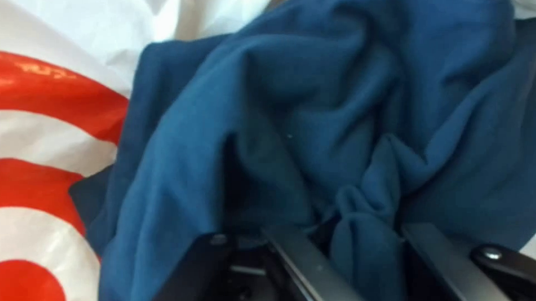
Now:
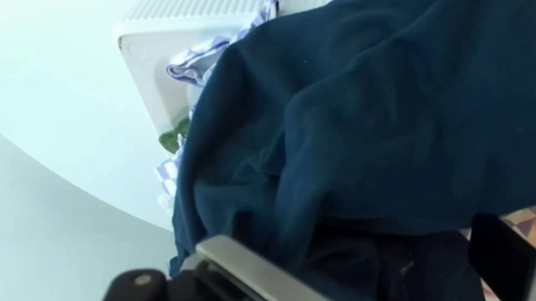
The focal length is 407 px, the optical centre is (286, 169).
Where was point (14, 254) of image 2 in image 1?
out of view
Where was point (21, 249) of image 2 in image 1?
out of view
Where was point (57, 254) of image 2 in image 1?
out of view
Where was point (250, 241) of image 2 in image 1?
on the gripper
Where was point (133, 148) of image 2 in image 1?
out of view
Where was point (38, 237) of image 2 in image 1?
out of view
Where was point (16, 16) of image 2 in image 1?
out of view
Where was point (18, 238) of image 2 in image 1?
out of view
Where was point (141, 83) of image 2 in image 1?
out of view
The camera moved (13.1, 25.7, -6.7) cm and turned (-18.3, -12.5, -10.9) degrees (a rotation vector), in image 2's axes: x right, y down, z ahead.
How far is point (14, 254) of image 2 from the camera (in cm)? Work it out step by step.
Same point in image 1: out of view, so can't triangulate
Depth by eye ≈ 106.4 cm
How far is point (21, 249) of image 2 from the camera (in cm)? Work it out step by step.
Same point in image 1: out of view, so can't triangulate
Depth by eye ≈ 107.3 cm
